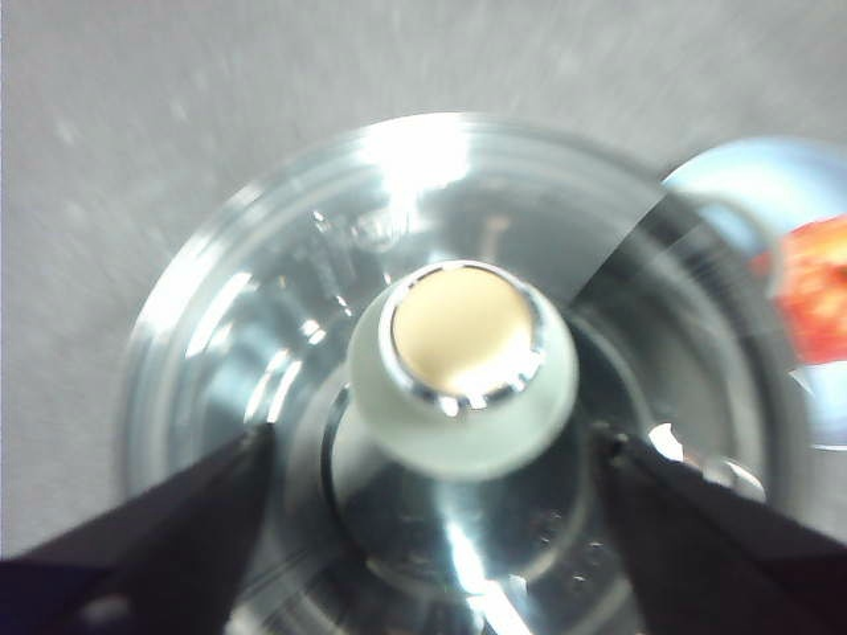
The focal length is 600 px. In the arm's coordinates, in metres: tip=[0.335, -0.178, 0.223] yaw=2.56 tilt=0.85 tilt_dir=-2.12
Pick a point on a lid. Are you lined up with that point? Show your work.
Lid: at (377, 543)
Going straight down, the gripper lands at: (440, 487)
Offset right in the picture ≈ -0.035 m
Offset up in the picture ≈ 0.004 m
Picture right, in the arm's axes = (cos(yaw), sin(yaw)) = (cos(2.56), sin(2.56)) = (-0.836, 0.549)
Picture up, in the arm's axes = (-sin(yaw), cos(yaw)) = (-0.549, -0.836)
Move = offset right × picture right + offset up × picture up = -0.035 × (-0.836, 0.549) + 0.004 × (-0.549, -0.836) = (0.027, -0.023) m
Goal = tip + move = (0.335, -0.178) + (0.027, -0.023) = (0.362, -0.201) m
Length of the move = √(0.027² + (-0.023)²) = 0.035 m
Lined up (within 0.02 m)? 0.035 ≥ 0.02, so no
